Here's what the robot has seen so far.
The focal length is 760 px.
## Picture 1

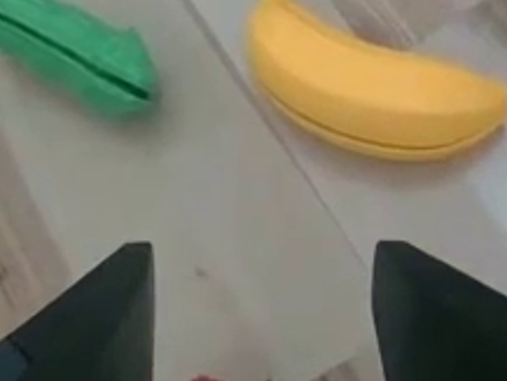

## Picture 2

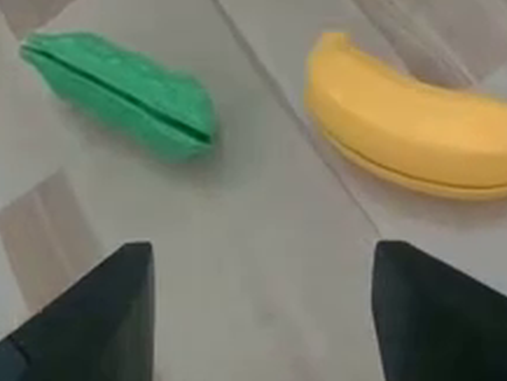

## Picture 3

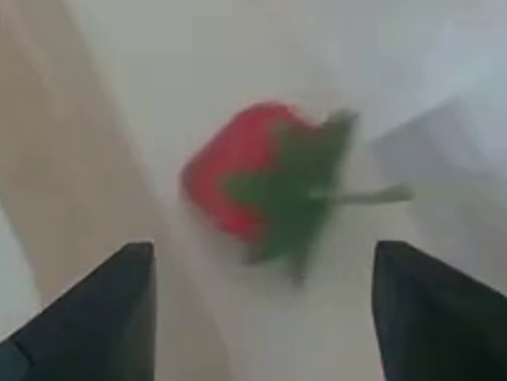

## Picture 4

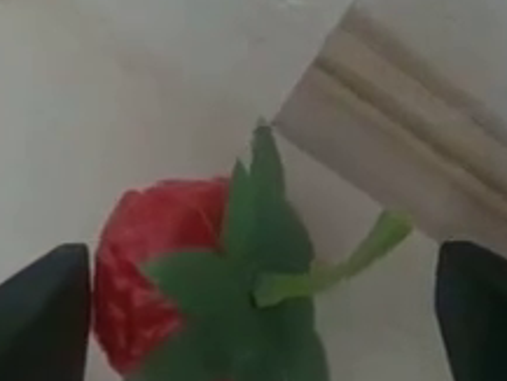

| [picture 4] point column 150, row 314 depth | 10.0 cm. |
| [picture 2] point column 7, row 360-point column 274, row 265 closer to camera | Point column 7, row 360. |
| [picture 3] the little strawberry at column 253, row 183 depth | 16.7 cm. |
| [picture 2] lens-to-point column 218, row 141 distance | 30.6 cm. |
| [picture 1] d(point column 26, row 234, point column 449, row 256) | 15.8 cm. |
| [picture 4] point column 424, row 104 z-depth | 11.9 cm. |
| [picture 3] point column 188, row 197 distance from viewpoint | 18.9 cm. |
